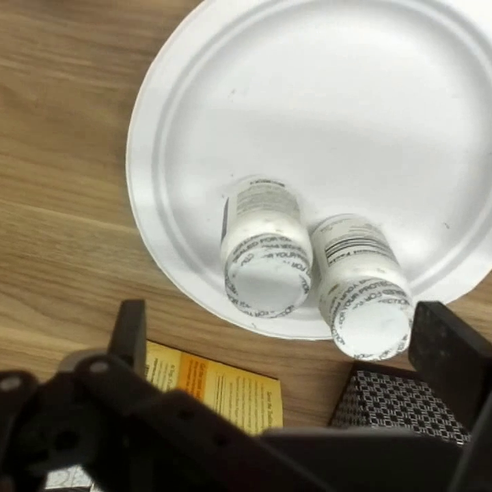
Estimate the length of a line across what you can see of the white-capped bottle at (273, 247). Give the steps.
Physical span ≈ 4.2 cm
Opposite edges: (221, 247), (311, 247)
Span in the image = 311 - 221 = 90 px
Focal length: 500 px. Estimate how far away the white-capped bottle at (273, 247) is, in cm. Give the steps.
Depth = focal length · physical span / span in the image = 500 · 4.2 / 90 = 23.3 cm
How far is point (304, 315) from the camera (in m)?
0.314
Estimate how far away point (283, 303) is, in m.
0.228
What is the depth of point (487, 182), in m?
0.268
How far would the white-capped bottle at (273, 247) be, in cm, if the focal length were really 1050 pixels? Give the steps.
Depth = focal length · physical span / span in the image = 1050 · 4.2 / 90 = 49.0 cm
